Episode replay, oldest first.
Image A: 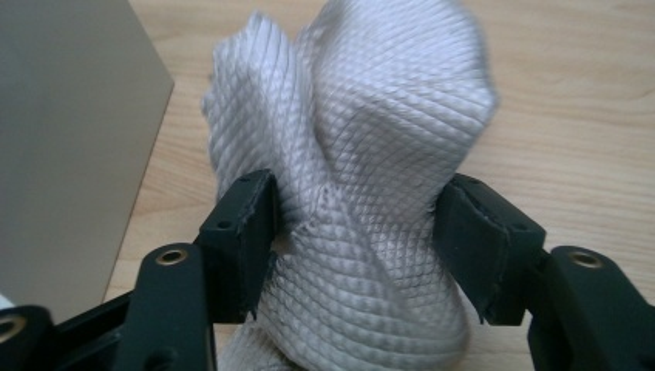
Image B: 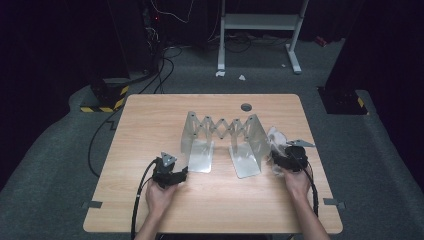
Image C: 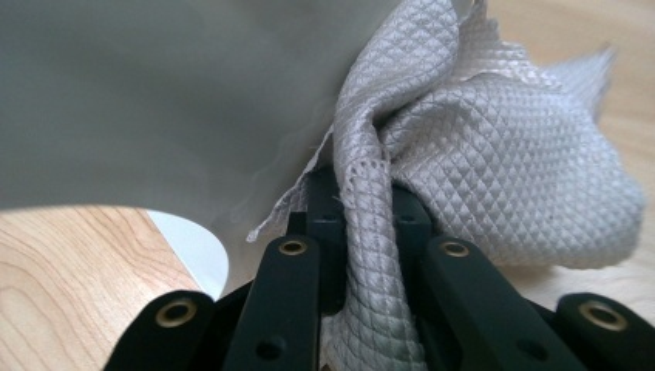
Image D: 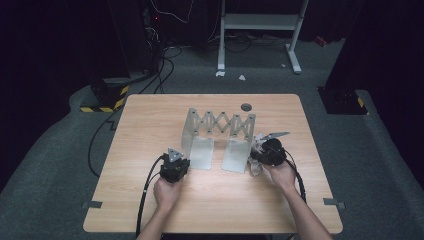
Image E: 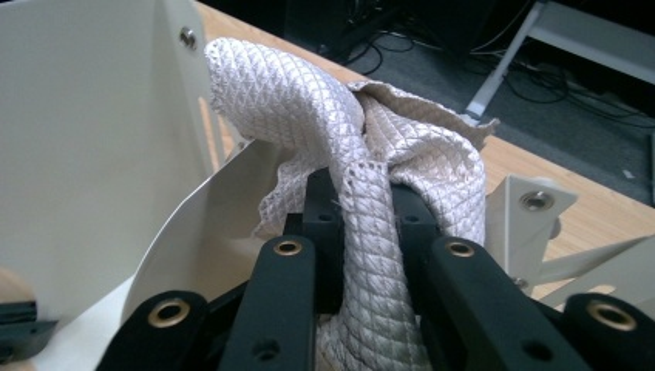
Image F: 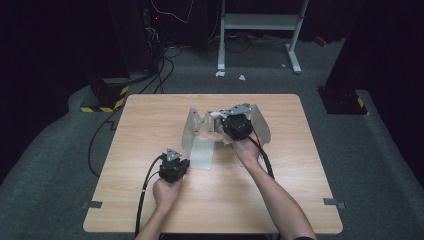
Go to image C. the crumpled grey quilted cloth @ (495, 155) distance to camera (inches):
3.5
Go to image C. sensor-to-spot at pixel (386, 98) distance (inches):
3.4
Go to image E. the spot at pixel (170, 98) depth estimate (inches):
6.6
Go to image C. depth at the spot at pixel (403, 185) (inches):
3.5
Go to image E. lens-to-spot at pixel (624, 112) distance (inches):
60.6
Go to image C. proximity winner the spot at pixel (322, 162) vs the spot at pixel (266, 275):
spot at pixel (266, 275)
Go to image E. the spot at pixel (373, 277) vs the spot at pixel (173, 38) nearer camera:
spot at pixel (373, 277)
